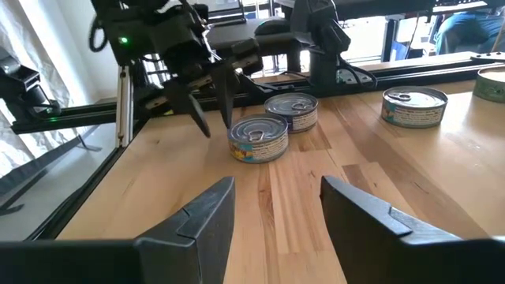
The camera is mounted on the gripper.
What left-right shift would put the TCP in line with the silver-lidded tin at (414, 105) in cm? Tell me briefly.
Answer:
Probably 21.0 cm right.
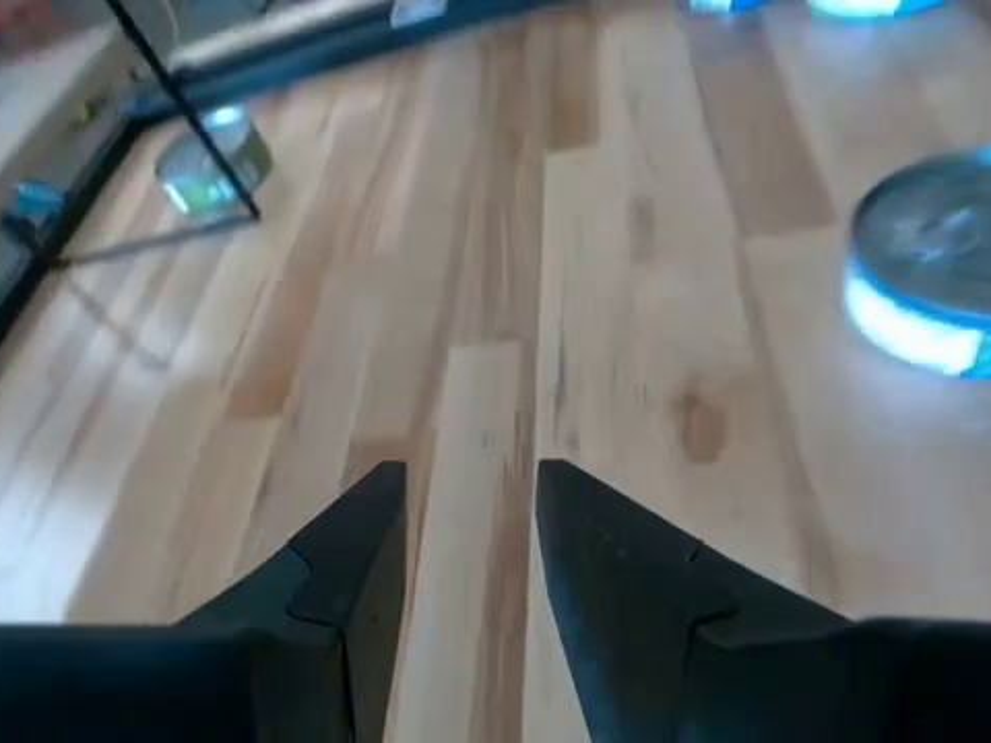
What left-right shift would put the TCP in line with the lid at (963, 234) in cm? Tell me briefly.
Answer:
Probably 17.8 cm right.
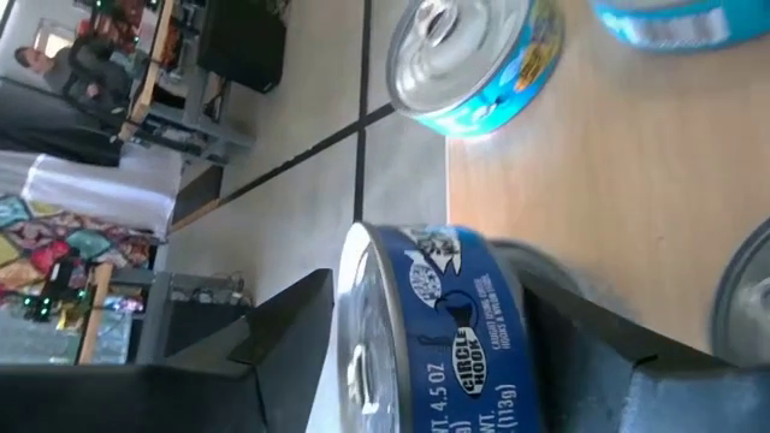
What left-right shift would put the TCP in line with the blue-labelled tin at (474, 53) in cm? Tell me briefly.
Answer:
Probably 2.7 cm right.
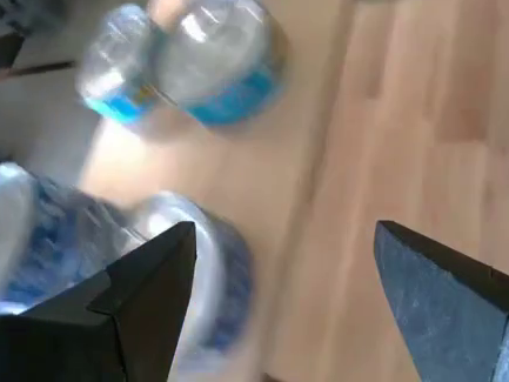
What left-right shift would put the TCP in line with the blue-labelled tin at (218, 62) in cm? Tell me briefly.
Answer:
Probably 3.2 cm left.
